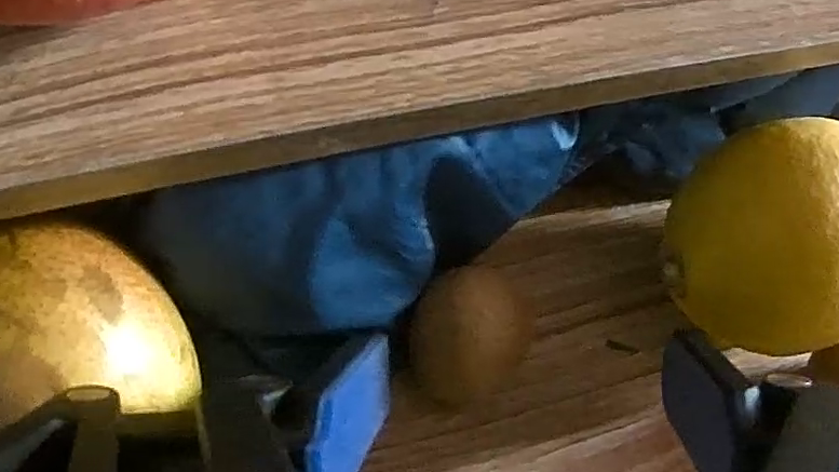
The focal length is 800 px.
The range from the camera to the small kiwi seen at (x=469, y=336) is 16 centimeters.
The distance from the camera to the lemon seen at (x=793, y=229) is 16 centimeters.
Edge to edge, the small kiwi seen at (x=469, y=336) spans 3 centimeters.
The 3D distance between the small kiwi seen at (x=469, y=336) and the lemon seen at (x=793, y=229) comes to 7 centimeters.
